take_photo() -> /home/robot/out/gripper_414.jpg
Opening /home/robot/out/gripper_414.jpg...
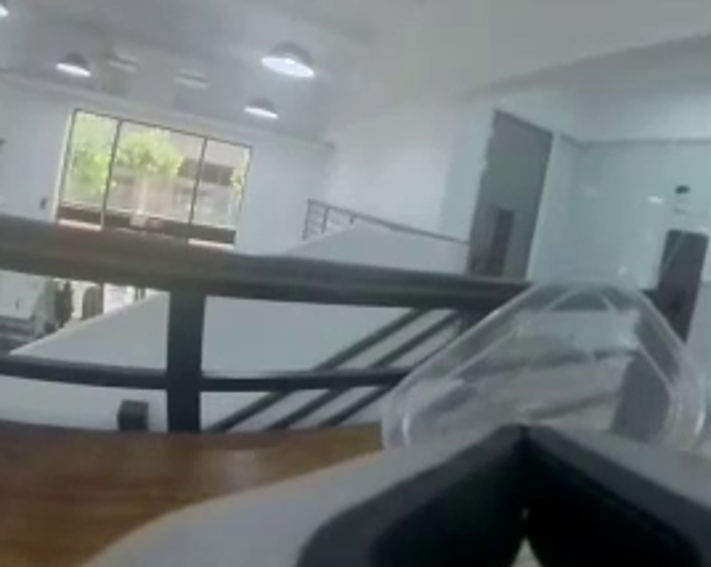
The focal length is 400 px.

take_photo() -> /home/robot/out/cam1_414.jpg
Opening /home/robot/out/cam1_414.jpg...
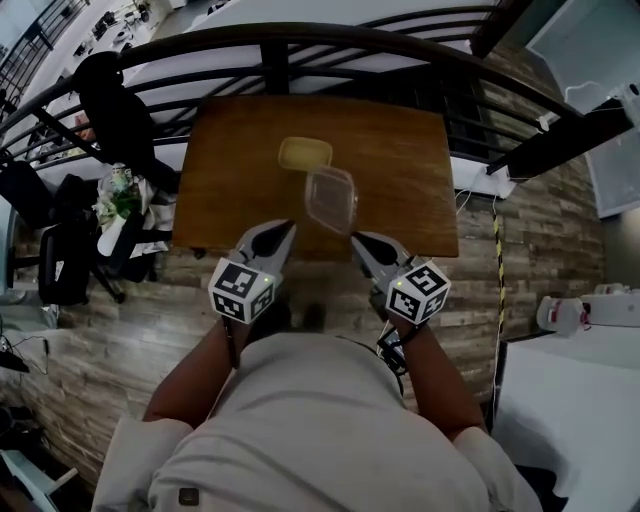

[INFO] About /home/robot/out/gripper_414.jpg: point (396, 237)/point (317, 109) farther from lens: Point (317, 109).
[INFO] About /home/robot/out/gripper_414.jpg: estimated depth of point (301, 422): 2.45 metres.
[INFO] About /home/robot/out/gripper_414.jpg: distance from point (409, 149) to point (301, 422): 3.19 metres.
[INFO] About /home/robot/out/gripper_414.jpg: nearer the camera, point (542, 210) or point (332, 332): Point (332, 332).
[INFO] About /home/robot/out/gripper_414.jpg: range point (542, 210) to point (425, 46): 2.25 metres.
